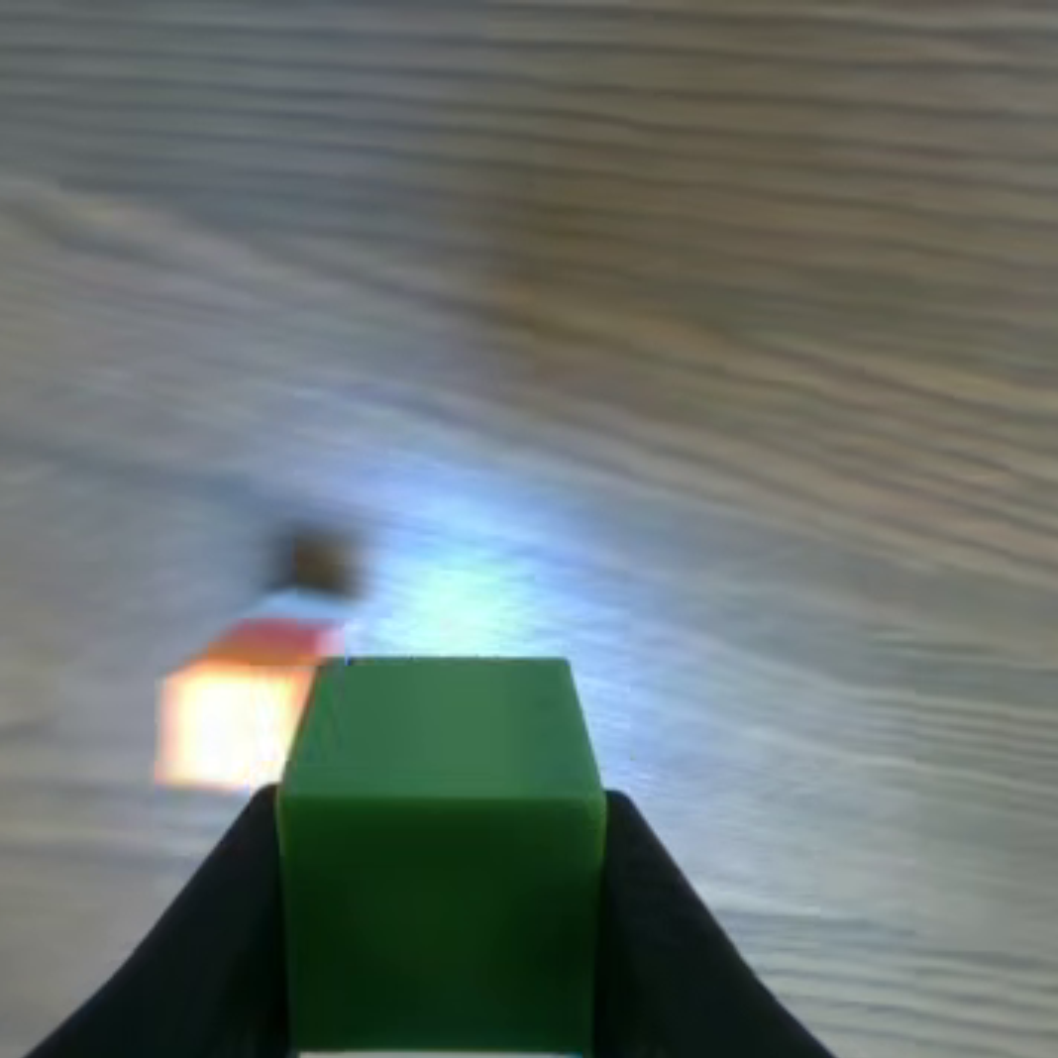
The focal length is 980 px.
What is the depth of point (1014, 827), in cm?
28.5
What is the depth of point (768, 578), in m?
0.280
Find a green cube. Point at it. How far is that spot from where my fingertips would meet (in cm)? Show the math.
Where the fingertips would meet: at (438, 845), depth ~ 9.9 cm
Green cube: at (444, 797), depth ~ 8.0 cm
Ahead = object depth - fingertip depth = 8.0 - 9.9 = -1.9 cm
Right of the fingertips ~ 0.0 cm
Down from the fingertips ~ -1.0 cm
Distance = sqrt(ahead**2 + right**2 + down**2) = sqrt((-1.9)**2 + 0.0**2 + (-1.0)**2) = 2.1 cm
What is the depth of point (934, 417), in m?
0.269
